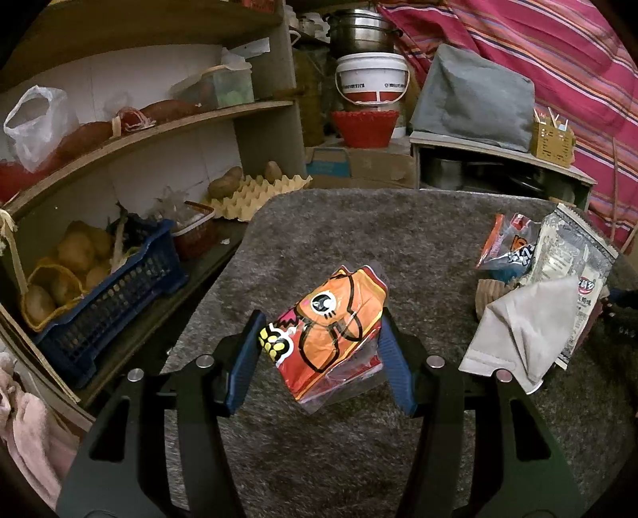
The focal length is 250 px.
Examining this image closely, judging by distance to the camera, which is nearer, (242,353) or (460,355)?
(242,353)

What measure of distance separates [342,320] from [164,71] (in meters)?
0.77

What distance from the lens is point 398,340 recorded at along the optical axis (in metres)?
0.09

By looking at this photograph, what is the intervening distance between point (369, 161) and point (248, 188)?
1.289 ft

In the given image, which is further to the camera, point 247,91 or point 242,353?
point 247,91

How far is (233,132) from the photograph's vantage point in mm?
786

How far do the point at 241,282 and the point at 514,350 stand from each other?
0.28 m

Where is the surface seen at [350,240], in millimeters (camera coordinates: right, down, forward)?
(42, -18, 323)

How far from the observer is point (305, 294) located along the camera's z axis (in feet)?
0.83

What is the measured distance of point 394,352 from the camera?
85 millimetres

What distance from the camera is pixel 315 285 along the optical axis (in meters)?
0.26

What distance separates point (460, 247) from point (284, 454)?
30.1 centimetres

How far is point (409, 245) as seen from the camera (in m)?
0.30

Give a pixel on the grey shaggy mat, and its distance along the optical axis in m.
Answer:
(339, 239), 0.328 m

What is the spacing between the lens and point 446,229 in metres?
0.32

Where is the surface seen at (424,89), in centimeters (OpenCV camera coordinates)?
(41.5, -64.9, 74.9)

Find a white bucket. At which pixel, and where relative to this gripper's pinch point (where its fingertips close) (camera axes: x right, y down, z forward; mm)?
[372, 78], offset (205, -706, 619)

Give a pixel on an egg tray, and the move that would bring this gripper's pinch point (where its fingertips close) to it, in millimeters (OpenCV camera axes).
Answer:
(259, 191), offset (-180, -227, 589)

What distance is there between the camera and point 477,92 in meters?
0.58

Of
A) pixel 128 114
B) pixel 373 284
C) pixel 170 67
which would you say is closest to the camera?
pixel 373 284
